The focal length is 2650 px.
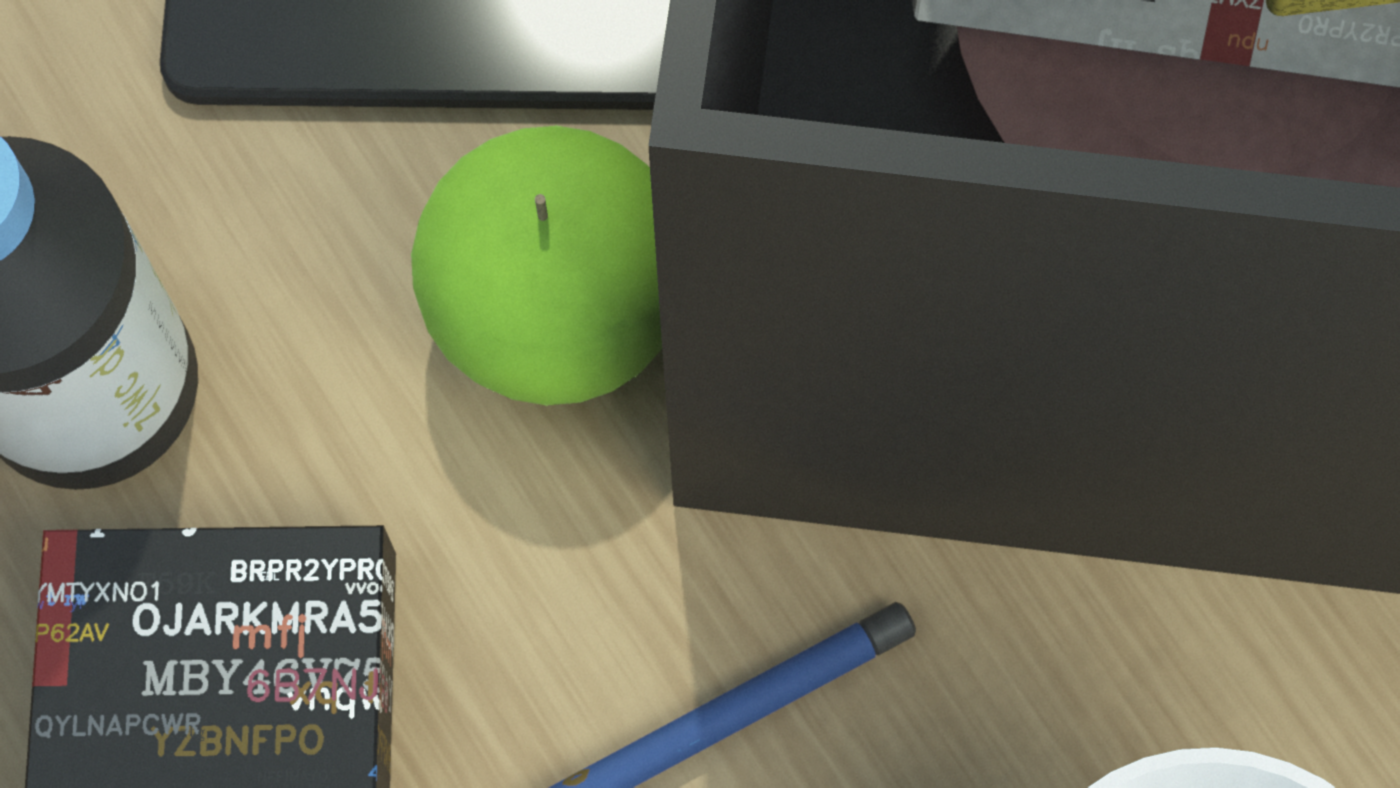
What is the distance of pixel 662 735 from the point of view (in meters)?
0.642

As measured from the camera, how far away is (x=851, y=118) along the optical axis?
2.298 ft

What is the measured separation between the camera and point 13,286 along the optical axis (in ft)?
1.897

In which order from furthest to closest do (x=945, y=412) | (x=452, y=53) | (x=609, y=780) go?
1. (x=452, y=53)
2. (x=609, y=780)
3. (x=945, y=412)

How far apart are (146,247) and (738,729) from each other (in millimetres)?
202

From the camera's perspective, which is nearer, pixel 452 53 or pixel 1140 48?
pixel 1140 48

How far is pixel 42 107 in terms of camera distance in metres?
0.709

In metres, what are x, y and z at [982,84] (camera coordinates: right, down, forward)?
(0.073, -0.080, 0.681)

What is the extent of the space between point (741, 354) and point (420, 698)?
5.96 inches

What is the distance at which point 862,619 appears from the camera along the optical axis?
2.146 feet

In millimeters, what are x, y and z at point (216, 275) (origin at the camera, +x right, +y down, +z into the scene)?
(-126, -31, 693)

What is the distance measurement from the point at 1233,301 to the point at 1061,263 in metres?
0.034

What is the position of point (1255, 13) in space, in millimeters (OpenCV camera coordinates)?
(135, -92, 643)

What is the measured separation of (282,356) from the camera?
685 mm

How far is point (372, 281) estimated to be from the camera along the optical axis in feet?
2.269

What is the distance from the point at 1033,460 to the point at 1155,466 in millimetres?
27

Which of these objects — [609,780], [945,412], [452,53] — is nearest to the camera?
[945,412]

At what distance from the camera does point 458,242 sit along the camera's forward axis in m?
0.632

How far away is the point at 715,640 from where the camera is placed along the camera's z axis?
2.164 ft

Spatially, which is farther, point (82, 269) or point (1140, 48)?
point (1140, 48)

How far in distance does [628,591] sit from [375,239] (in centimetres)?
11.7

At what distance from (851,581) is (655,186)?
210 mm

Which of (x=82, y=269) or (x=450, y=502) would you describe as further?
(x=450, y=502)
